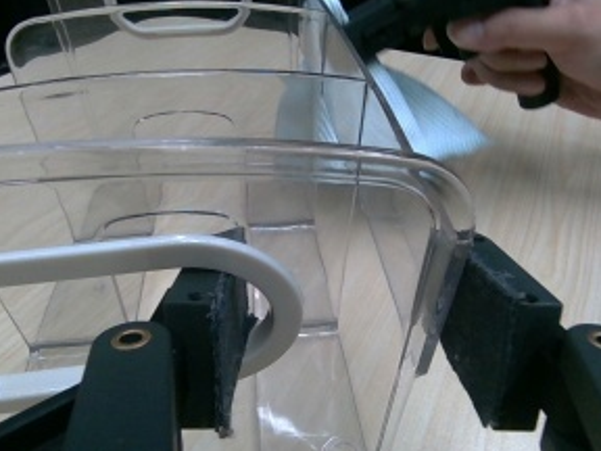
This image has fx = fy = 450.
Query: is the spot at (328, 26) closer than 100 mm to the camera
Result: No
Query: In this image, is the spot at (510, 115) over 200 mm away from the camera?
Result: Yes
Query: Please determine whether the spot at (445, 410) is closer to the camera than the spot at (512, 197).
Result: Yes
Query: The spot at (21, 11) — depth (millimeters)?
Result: 2202 mm
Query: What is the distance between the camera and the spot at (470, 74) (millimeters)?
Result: 307 mm
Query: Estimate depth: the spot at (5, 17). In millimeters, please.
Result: 2141 mm
